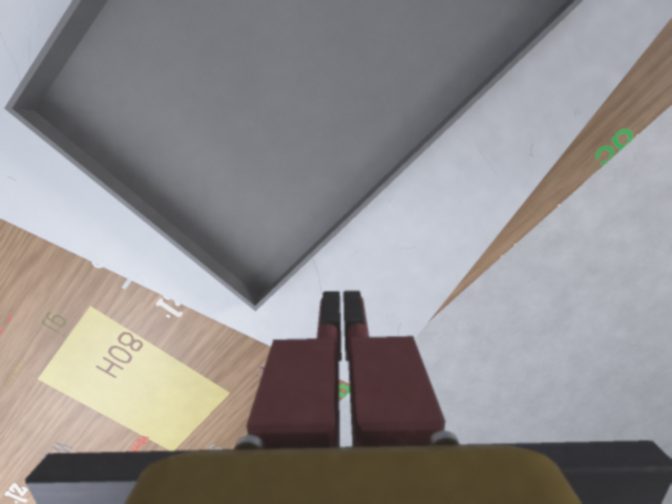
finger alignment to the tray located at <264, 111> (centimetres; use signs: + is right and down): [-3.8, -7.4]
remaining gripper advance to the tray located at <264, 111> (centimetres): 6.3
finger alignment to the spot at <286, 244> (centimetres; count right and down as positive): [-3.1, -0.5]
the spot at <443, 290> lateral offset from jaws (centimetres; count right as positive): +6.4
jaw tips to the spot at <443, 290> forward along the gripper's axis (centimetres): 6.8
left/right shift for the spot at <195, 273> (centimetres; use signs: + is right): -8.6
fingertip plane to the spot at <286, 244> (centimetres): 6.3
